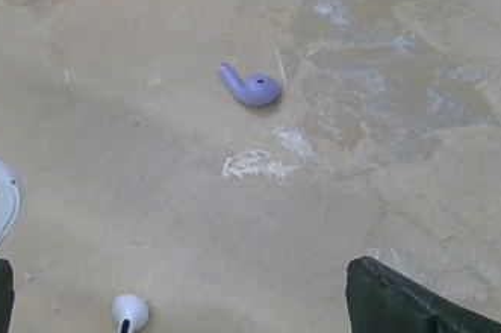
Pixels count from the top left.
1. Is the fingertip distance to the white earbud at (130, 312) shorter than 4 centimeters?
no
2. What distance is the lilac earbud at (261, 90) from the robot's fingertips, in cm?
14.5
